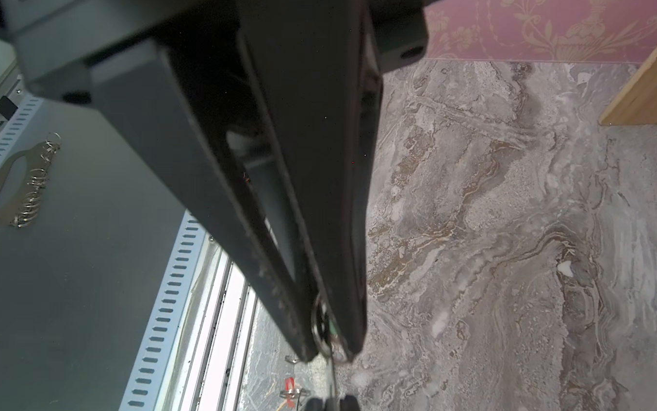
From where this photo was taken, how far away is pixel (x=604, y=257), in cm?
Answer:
41.3
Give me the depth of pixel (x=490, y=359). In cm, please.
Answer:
35.9
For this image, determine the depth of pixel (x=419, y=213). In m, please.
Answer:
0.460
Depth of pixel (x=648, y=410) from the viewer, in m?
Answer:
0.326
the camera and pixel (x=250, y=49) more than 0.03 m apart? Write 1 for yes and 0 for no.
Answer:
1
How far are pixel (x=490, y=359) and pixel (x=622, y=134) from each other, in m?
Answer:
0.411
